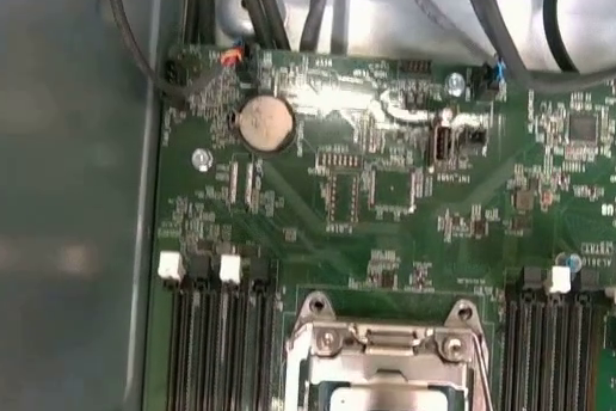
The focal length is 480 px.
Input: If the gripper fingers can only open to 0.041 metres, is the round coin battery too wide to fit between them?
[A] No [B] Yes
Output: [A] No
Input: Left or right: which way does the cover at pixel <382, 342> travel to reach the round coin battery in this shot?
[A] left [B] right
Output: [A] left
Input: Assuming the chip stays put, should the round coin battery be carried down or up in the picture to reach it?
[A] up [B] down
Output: [B] down
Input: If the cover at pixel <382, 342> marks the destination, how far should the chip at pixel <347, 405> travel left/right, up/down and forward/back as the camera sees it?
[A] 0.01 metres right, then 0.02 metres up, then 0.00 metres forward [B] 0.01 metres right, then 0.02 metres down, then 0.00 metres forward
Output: [A] 0.01 metres right, then 0.02 metres up, then 0.00 metres forward
